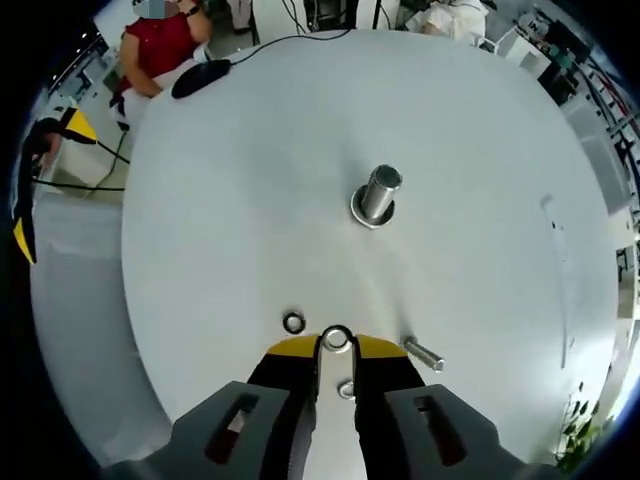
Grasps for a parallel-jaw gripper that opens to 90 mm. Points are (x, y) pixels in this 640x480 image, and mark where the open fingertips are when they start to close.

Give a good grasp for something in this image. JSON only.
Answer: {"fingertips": [[351, 184], [403, 211]]}

